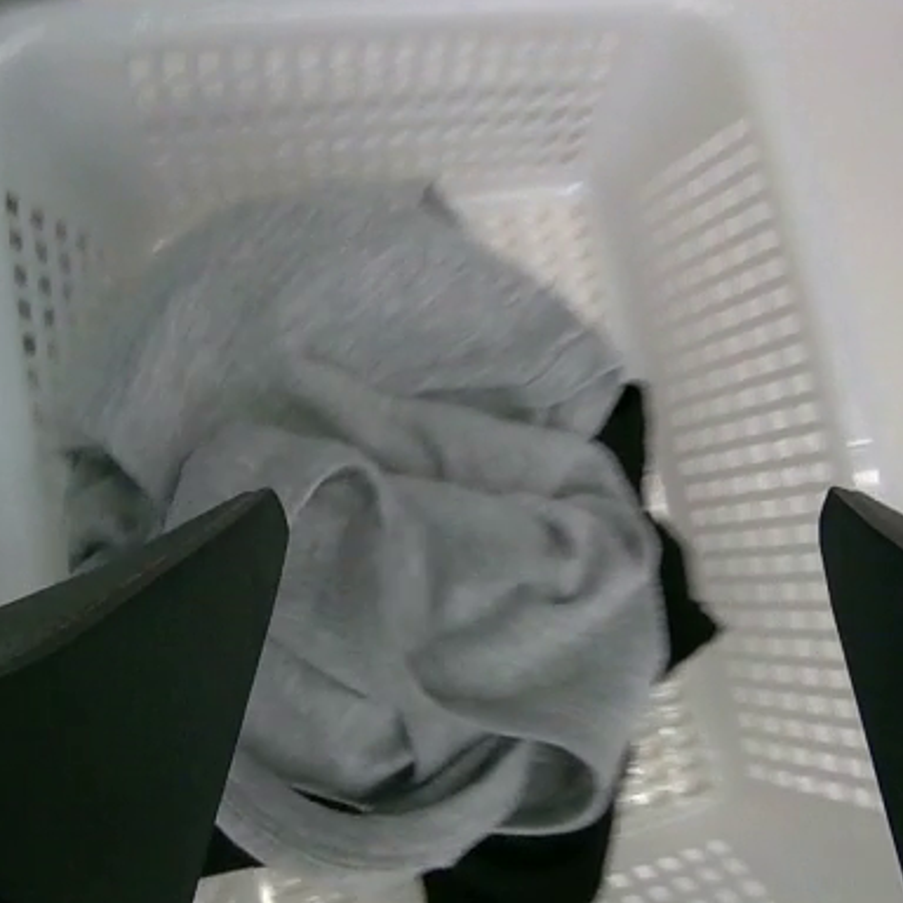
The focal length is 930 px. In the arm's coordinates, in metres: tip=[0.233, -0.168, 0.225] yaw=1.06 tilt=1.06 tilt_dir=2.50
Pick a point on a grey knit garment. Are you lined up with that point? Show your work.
Grey knit garment: pixel (328, 351)
Going straight down, the gripper lands at: (465, 525)
Offset right in the picture ≈ -0.040 m
Offset up in the picture ≈ 0.050 m
Picture right, in the arm's axes = (cos(yaw), sin(yaw)) = (cos(1.06), sin(1.06)) = (0.489, 0.872)
Picture up, in the arm's axes = (-sin(yaw), cos(yaw)) = (-0.872, 0.489)
Move = offset right × picture right + offset up × picture up = -0.040 × (0.489, 0.872) + 0.050 × (-0.872, 0.489) = (-0.063, -0.010) m
Target = tip + move = (0.233, -0.168) + (-0.063, -0.010) = (0.170, -0.178) m
Length of the move = √((-0.063)² + (-0.010)²) = 0.064 m
Lined up (within 0.02 m)? 0.064 ≥ 0.02, so no
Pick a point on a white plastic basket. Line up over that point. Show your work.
White plastic basket: pixel (610, 130)
Going straight down, the gripper lands at: (465, 525)
Offset right in the picture ≈ 0.065 m
Offset up in the picture ≈ 0.159 m
Picture right, in the arm's axes = (cos(yaw), sin(yaw)) = (cos(1.06), sin(1.06)) = (0.489, 0.872)
Picture up, in the arm's axes = (-sin(yaw), cos(yaw)) = (-0.872, 0.489)
Move = offset right × picture right + offset up × picture up = 0.065 × (0.489, 0.872) + 0.159 × (-0.872, 0.489) = (-0.107, 0.134) m
Target = tip + move = (0.233, -0.168) + (-0.107, 0.134) = (0.126, -0.034) m
Length of the move = √((-0.107)² + 0.134²) = 0.171 m
Lined up before the move (within 0.02 m)? 0.171 ≥ 0.02, so no
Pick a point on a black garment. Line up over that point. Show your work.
Black garment: pixel (516, 883)
Going straight down, the gripper lands at: (465, 525)
Offset right in the picture ≈ 0.026 m
Offset up in the picture ≈ -0.115 m
Picture right, in the arm's axes = (cos(yaw), sin(yaw)) = (cos(1.06), sin(1.06)) = (0.489, 0.872)
Picture up, in the arm's axes = (-sin(yaw), cos(yaw)) = (-0.872, 0.489)
Move = offset right × picture right + offset up × picture up = 0.026 × (0.489, 0.872) + (-0.115) × (-0.872, 0.489) = (0.113, -0.034) m
Target = tip + move = (0.233, -0.168) + (0.113, -0.034) = (0.346, -0.202) m
Length of the move = √(0.113² + (-0.034)²) = 0.118 m
Lined up before the move (within 0.02 m)? 0.118 ≥ 0.02, so no
